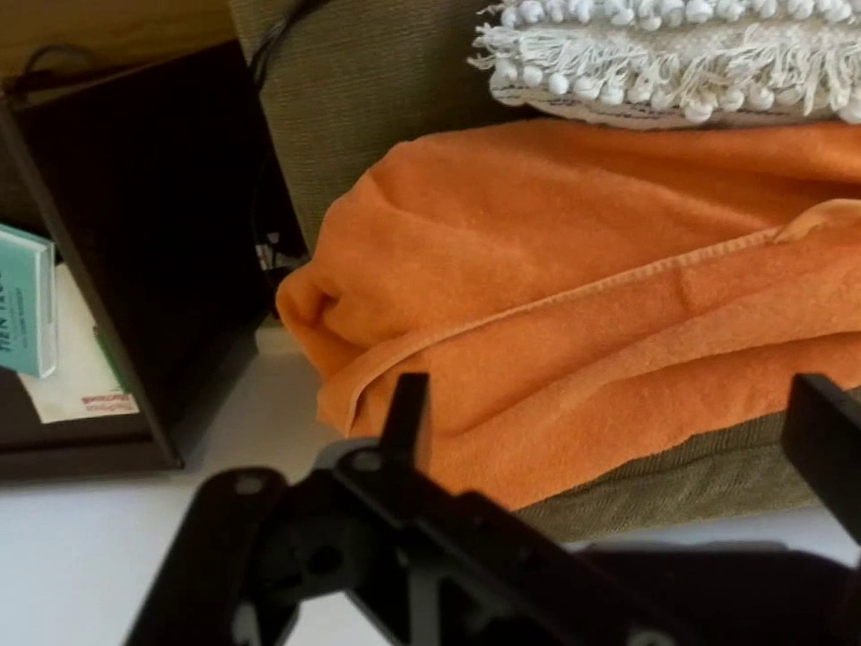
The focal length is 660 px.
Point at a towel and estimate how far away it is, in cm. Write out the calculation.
Pixel: (562, 222)
Edge pixels: (661, 132), (663, 450)
Span in pixels = √((663 - 661)² + (450 - 132)²) = 318 px
True span ≈ 21.6 cm
Depth = focal length × true span / span in pixels = 660 × 21.6 / 318 = 44.8 cm
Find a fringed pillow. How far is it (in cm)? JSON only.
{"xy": [761, 64], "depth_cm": 39.9}
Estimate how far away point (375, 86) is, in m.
0.513
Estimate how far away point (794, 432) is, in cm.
15.6
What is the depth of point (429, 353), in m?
0.455
